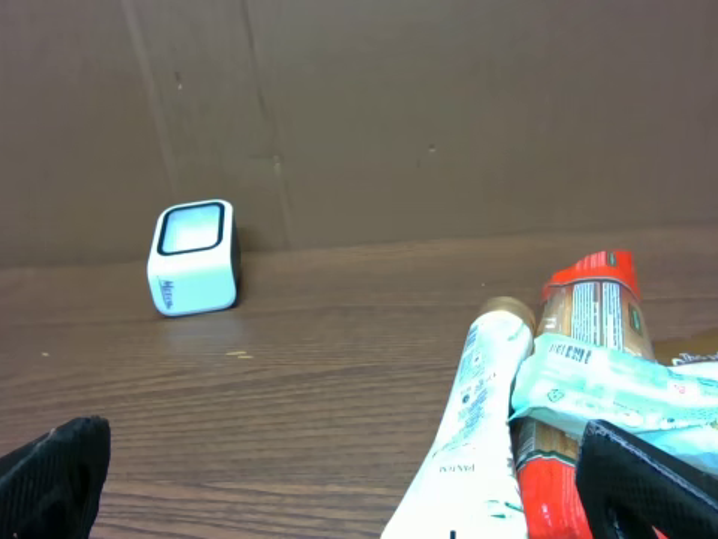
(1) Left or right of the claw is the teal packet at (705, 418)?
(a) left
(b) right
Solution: (b) right
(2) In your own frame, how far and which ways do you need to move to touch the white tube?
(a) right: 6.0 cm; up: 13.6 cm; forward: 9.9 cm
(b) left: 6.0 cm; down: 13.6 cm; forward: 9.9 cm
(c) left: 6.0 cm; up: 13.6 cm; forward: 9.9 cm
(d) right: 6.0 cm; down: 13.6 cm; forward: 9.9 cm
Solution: (d) right: 6.0 cm; down: 13.6 cm; forward: 9.9 cm
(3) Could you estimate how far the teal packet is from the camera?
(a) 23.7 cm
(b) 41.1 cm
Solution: (a) 23.7 cm
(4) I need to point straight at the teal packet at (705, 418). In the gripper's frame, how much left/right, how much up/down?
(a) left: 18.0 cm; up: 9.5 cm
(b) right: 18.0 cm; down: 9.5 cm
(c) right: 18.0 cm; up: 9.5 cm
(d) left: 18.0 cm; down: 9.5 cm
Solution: (b) right: 18.0 cm; down: 9.5 cm
